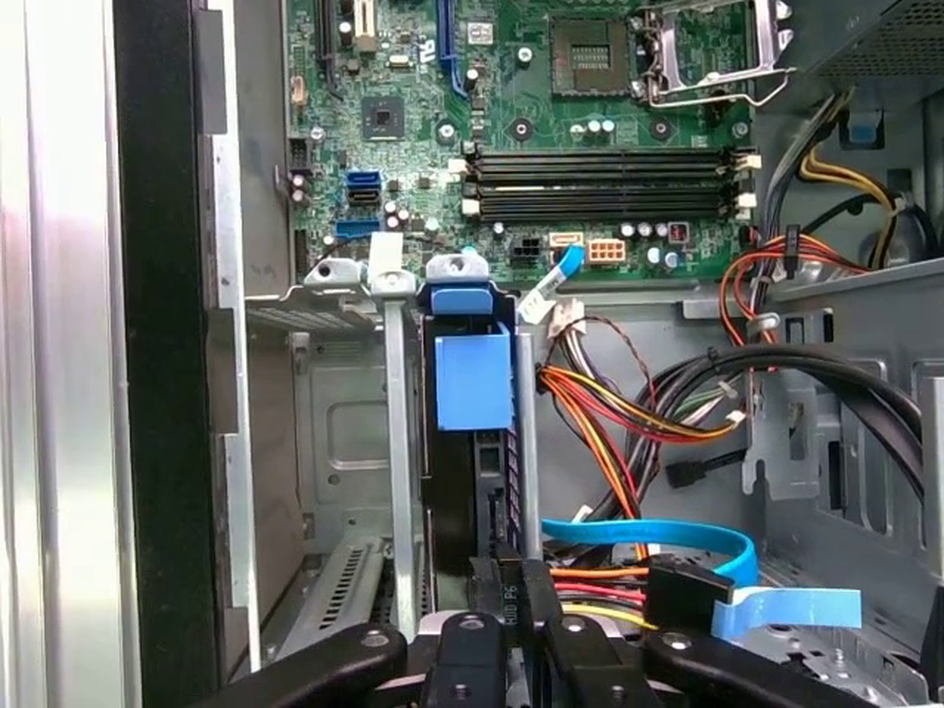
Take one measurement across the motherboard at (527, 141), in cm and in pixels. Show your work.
True span ~ 24.0 cm
Edge pixels: (289, 141), (750, 141)
Apparent span = 750 - 289 = 461 px
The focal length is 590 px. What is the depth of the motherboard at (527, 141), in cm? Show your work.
Depth = focal length * true span / apparent span = 590 * 24.0 / 461 = 30.7 cm
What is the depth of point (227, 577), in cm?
14.5
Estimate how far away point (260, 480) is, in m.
0.236
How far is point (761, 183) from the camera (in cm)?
31.7
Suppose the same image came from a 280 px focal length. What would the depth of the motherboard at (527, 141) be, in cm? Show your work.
Depth = focal length * true span / apparent span = 280 * 24.0 / 461 = 14.6 cm
